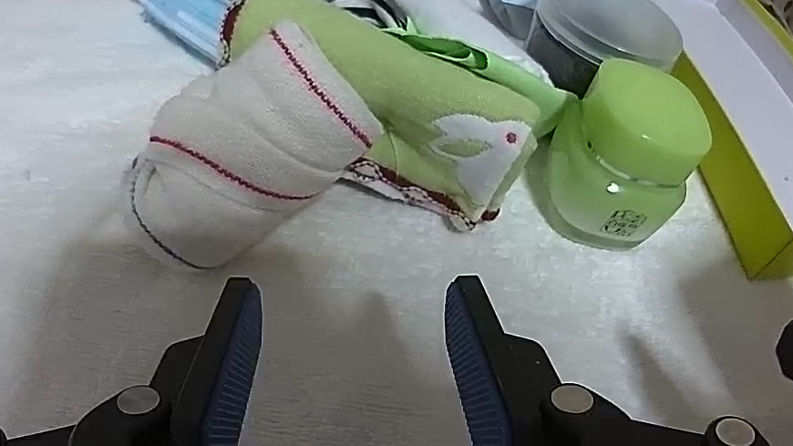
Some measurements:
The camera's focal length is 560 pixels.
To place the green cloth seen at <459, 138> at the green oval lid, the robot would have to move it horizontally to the right in the image.
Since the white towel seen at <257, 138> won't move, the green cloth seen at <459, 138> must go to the left in the image to meet it.
